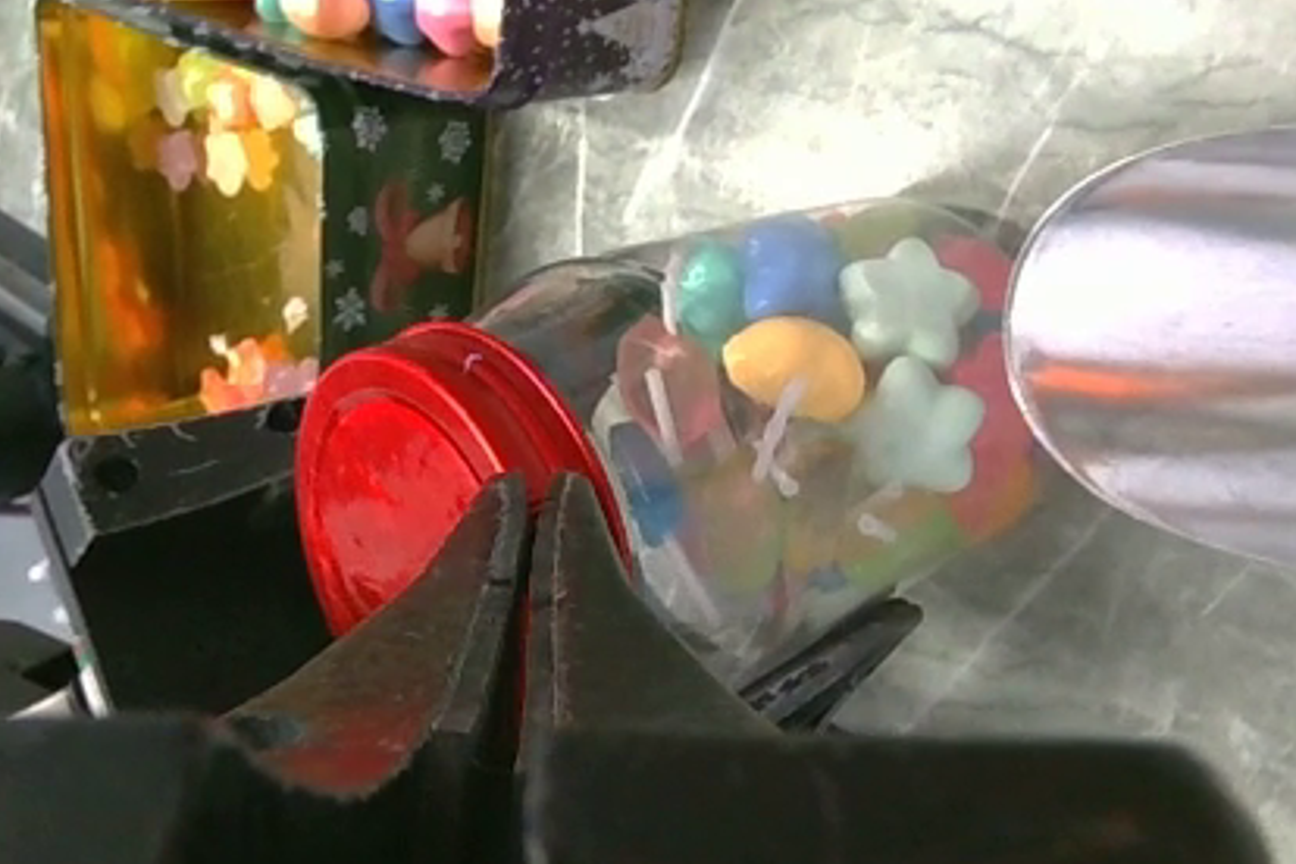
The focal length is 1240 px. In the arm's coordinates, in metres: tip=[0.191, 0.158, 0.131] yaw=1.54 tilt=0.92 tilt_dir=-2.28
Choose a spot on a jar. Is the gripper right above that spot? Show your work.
Jar: pixel (777, 392)
Going straight down, the gripper lands at: (859, 367)
Error right in the picture: about -0.005 m
Error up in the picture: about -0.002 m
Picture right, in the arm's axes = (cos(yaw), sin(yaw)) = (cos(1.54), sin(1.54)) = (0.031, 1.000)
Picture up, in the arm's axes = (-sin(yaw), cos(yaw)) = (-1.000, 0.031)
Move = error right * picture right + error up * picture up = -0.005 * (0.031, 1.000) + (-0.002) * (-1.000, 0.031) = (0.002, -0.005) m
New position = tip + move = (0.191, 0.158) + (0.002, -0.005) = (0.193, 0.153) m
Distance to move = sqrt(0.002^2 + (-0.005)^2) = 0.005 m
Lined up (within 0.02 m)? 0.005 < 0.02, so yes
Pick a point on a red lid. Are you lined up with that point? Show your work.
Red lid: pixel (414, 421)
Going straight down, the gripper lands at: (859, 367)
Error right in the picture: about -0.021 m
Error up in the picture: about 0.004 m
Picture right, in the arm's axes = (cos(yaw), sin(yaw)) = (cos(1.54), sin(1.54)) = (0.031, 1.000)
Picture up, in the arm's axes = (-sin(yaw), cos(yaw)) = (-1.000, 0.031)
Move = error right * picture right + error up * picture up = -0.021 * (0.031, 1.000) + 0.004 * (-1.000, 0.031) = (-0.005, -0.021) m
New position = tip + move = (0.191, 0.158) + (-0.005, -0.021) = (0.186, 0.137) m
Distance to move = sqrt((-0.005)^2 + (-0.021)^2) = 0.022 m
Lined up (within 0.02 m)? 0.022 >= 0.02, so no
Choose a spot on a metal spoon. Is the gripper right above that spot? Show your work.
Metal spoon: pixel (1285, 336)
Going straight down, the gripper lands at: (859, 367)
Error right in the picture: about 0.057 m
Error up in the picture: about 0.018 m
Picture right, in the arm's axes = (cos(yaw), sin(yaw)) = (cos(1.54), sin(1.54)) = (0.031, 1.000)
Picture up, in the arm's axes = (-sin(yaw), cos(yaw)) = (-1.000, 0.031)
Move = error right * picture right + error up * picture up = 0.057 * (0.031, 1.000) + 0.018 * (-1.000, 0.031) = (-0.016, 0.058) m
New position = tip + move = (0.191, 0.158) + (-0.016, 0.058) = (0.175, 0.216) m
Distance to move = sqrt((-0.016)^2 + 0.058^2) = 0.060 m
Lined up (within 0.02 m)? 0.060 >= 0.02, so no
